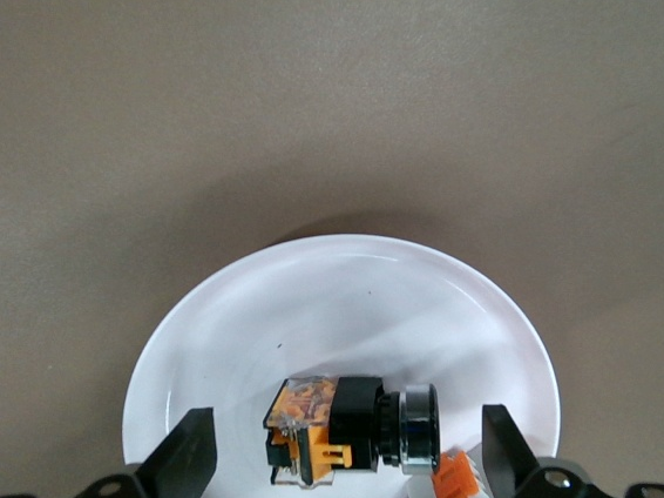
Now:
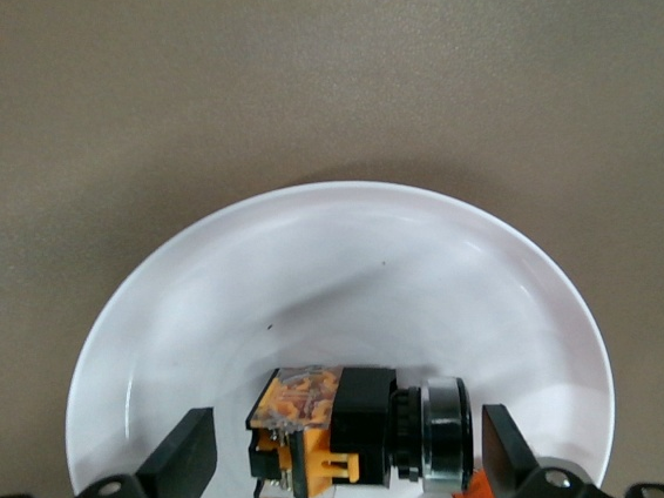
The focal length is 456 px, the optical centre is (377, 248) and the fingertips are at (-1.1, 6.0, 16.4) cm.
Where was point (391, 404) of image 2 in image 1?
[376, 406]
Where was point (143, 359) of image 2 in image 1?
[179, 375]
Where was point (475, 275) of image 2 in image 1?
[444, 301]
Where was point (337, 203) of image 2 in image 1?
[331, 248]
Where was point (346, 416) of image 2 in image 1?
[341, 416]
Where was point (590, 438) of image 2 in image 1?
[542, 429]
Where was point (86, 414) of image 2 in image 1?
[136, 419]
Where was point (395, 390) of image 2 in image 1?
[382, 394]
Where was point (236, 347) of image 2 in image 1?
[253, 362]
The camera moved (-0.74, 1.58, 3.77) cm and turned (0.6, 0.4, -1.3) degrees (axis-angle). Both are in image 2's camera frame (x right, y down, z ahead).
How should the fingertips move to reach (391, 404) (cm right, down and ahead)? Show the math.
Same point in image 1: (376, 406)
Lens distortion: small
Without the rotation = (376, 406) rotated by (-0.6, -0.4, 1.3) degrees = (369, 411)
Disparity in x = 369 - 391 = -22 px
Pixels from centre = 369 - 377 = -8 px
Depth = (focal length · move right - pixels from centre · move ahead) / disparity = (456 · (-0.74) - (-8) · 3.77) / (-22) = (-337.44 - (-30.16)) / (-22) = -307.28 / (-22) = 14.0 cm
Right of the camera = (x - centre x) · depth / focal length = (391 - 377) · 14.0 / 456 = 0.4 cm
Down from the camera = (y - centre y) · depth / focal length = (404 - 248) · 14.0 / 456 = 4.8 cm
Offset = (right, down, depth) - fingertips = (0.4, 4.8, 14.0) - (-1.1, 6.0, 16.4) = (1.5, -1.2, -2.4) cm
Between the fingers? maybe
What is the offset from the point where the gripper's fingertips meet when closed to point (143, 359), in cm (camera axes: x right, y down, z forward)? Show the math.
Same point in image 1: (179, 375)
Lens distortion: small
Without the rotation = (179, 375) rotated by (-0.6, -0.4, 1.3) degrees = (172, 376)
Disparity in x = 172 - 143 = 29 px
Pixels from centre = 172 - 377 = -205 px
Depth = (focal length · move right - pixels from centre · move ahead) / disparity = (456 · (-0.74) - (-205) · 3.77) / 29 = (-337.44 - (-772.85)) / 29 = 435.41 / 29 = 15.0 cm
Right of the camera = (x - centre x) · depth / focal length = (143 - 377) · 15.0 / 456 = -7.7 cm
Down from the camera = (y - centre y) · depth / focal length = (359 - 248) · 15.0 / 456 = 3.7 cm
Offset = (right, down, depth) - fingertips = (-7.7, 3.7, 15.0) - (-1.1, 6.0, 16.4) = (-6.6, -2.3, -1.4) cm
Between the fingers? no
